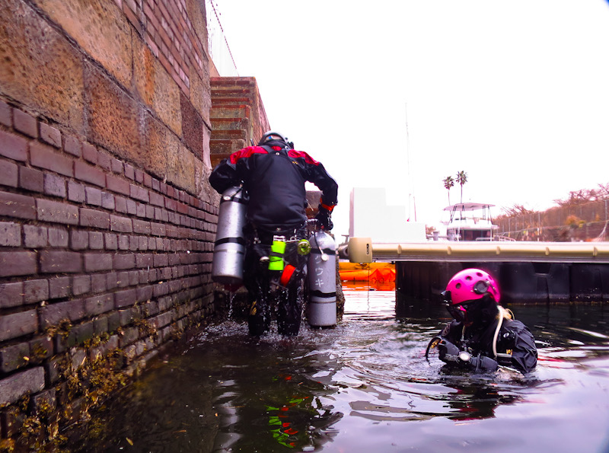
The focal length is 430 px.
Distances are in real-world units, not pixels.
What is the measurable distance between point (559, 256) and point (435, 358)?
670cm

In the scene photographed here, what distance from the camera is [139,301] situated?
2.94 metres

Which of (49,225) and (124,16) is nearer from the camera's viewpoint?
(49,225)

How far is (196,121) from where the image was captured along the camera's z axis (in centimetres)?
472

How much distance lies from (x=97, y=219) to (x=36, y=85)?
29.5 inches

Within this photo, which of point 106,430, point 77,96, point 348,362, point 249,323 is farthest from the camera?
point 249,323

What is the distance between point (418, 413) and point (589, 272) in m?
9.75

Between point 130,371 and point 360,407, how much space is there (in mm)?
1413

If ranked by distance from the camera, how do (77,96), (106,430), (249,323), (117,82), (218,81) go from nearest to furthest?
(106,430), (77,96), (117,82), (249,323), (218,81)

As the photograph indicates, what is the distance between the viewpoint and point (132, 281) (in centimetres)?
285

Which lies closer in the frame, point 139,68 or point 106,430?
point 106,430

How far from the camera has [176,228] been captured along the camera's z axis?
3.85 metres

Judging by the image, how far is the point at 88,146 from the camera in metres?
2.35

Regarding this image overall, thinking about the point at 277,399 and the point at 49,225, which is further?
the point at 277,399

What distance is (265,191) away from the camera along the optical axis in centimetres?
394

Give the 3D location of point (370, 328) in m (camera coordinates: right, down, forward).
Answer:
(0.80, 1.24, 5.23)

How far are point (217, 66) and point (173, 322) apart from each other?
22.0 feet

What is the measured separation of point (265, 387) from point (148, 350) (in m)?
1.00

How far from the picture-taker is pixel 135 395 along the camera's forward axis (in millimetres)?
2352

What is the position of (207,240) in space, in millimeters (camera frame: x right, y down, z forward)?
(-1136, 160, 5047)

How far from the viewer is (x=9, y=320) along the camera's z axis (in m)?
1.60

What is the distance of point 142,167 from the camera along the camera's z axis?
3.18 metres

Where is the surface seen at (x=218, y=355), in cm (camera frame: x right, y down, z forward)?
(-67, 100, 337)
